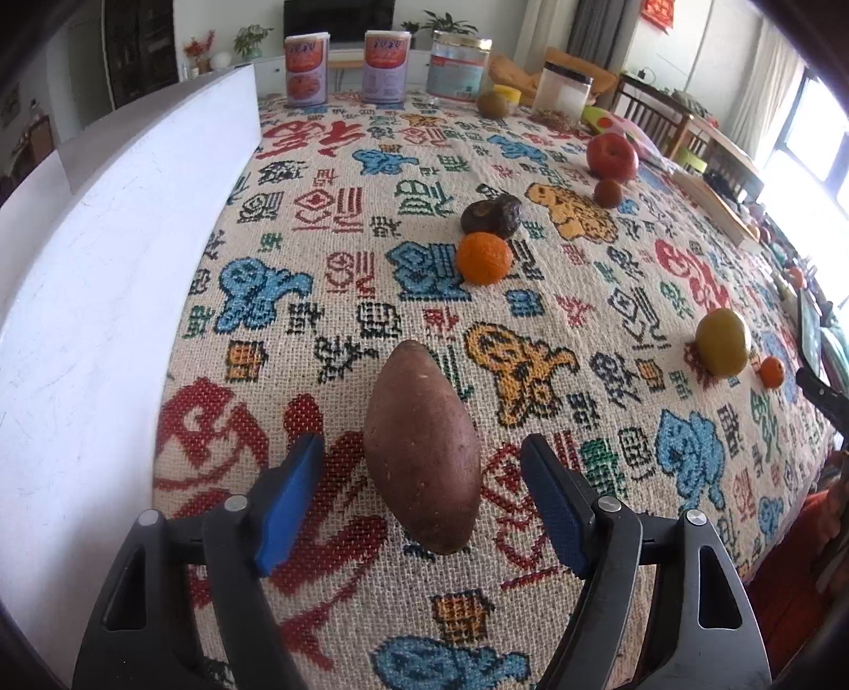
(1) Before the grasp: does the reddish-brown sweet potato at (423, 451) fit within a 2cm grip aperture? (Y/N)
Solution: N
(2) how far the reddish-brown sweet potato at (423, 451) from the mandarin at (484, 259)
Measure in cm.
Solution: 11.5cm
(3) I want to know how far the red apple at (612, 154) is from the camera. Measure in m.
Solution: 0.283m
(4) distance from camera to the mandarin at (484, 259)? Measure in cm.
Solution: 17.0cm
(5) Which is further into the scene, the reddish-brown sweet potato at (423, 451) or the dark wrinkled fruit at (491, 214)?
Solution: the dark wrinkled fruit
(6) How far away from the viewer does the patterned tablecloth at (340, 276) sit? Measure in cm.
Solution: 17.9cm
